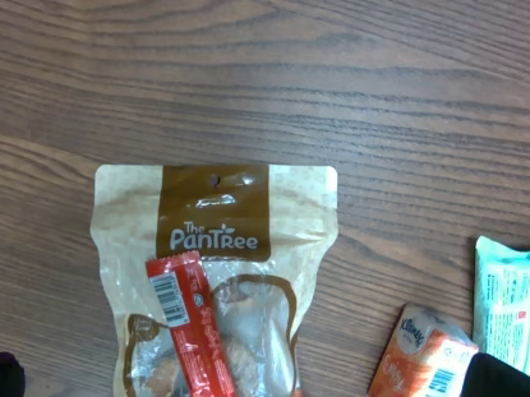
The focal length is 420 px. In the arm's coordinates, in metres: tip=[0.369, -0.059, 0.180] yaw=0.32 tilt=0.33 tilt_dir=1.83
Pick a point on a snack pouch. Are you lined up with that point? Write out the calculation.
Snack pouch: pixel (250, 215)
Where the gripper would land: (229, 251)
Error right in the image ≈ 0.013 m
Error up in the image ≈ 0.021 m
Image right, in the arm's axes = (cos(yaw), sin(yaw)) = (cos(0.32), sin(0.32)) = (0.949, 0.315)
Image up, in the arm's axes = (-sin(yaw), cos(yaw)) = (-0.315, 0.949)
Move = error right × image right + error up × image up = 0.013 × (0.949, 0.315) + 0.021 × (-0.315, 0.949) = (0.006, 0.024) m
New position = tip + move = (0.369, -0.059) + (0.006, 0.024) = (0.375, -0.035) m
Distance to move = √(0.006² + 0.024²) = 0.025 m
Lined up (within 0.02 m)? 0.025 ≥ 0.02, so no
